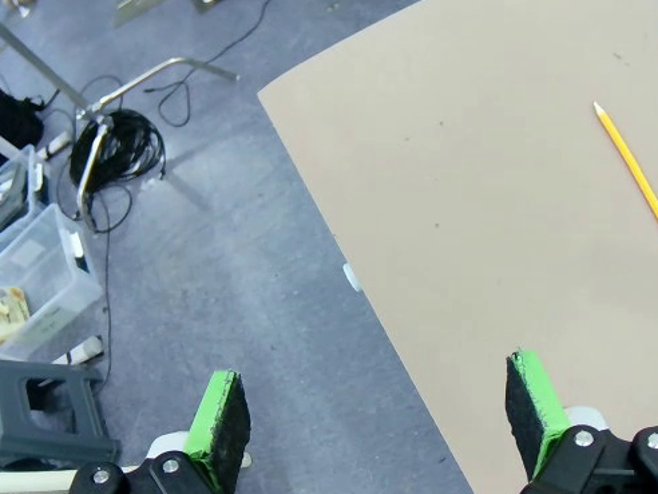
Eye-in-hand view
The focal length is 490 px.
Range to the spot at x=217, y=417?
(A) 4.4 inches
(B) 2.8 inches
(C) 6.8 inches
Answer: A
how far between the spot at x=460, y=490 and the spot at x=151, y=146
(A) 229.8 inches
(B) 146.4 inches
(C) 59.4 inches
(D) 93.3 inches
Answer: C
how much deeper in the frame is the spot at x=151, y=146 than the spot at x=642, y=34
(A) 81.3 inches
(B) 127.8 inches
(C) 51.7 inches
(D) 201.1 inches
Answer: C
What is the distance between the camera and the spot at x=185, y=265?
(A) 404.2 inches
(B) 58.3 inches
(C) 111.2 inches
(D) 212.0 inches
Answer: B
